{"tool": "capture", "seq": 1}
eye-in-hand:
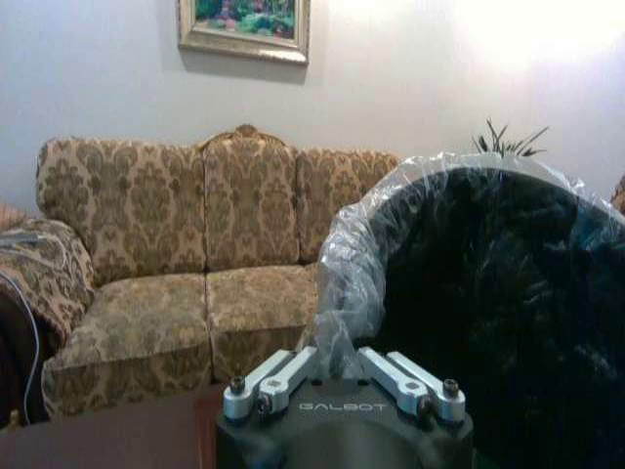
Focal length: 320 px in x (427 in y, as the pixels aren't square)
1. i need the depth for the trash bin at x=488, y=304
0.27m
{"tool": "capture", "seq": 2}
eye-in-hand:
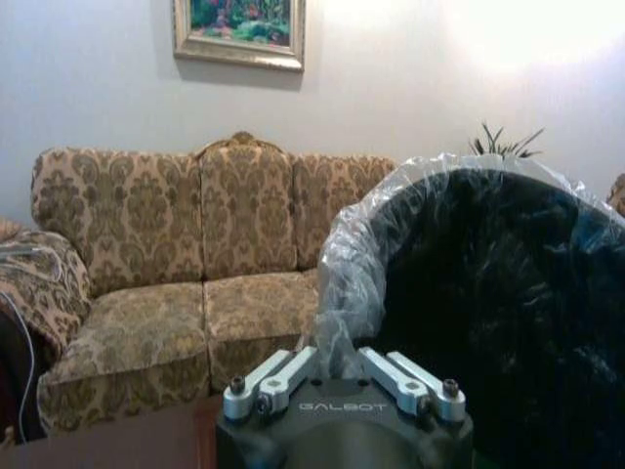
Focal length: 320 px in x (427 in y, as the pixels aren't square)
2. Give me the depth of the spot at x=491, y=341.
0.27m
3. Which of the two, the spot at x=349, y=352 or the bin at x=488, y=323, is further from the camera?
the bin at x=488, y=323
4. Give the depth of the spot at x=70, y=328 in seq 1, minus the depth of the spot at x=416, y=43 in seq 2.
-1.27m
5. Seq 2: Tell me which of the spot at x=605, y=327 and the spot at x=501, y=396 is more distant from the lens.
the spot at x=501, y=396
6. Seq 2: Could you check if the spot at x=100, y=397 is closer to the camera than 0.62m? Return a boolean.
false
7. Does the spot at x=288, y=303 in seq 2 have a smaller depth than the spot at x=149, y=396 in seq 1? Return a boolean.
false
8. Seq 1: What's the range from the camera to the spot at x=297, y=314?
1.34m
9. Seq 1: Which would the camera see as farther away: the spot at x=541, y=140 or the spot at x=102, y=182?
the spot at x=541, y=140
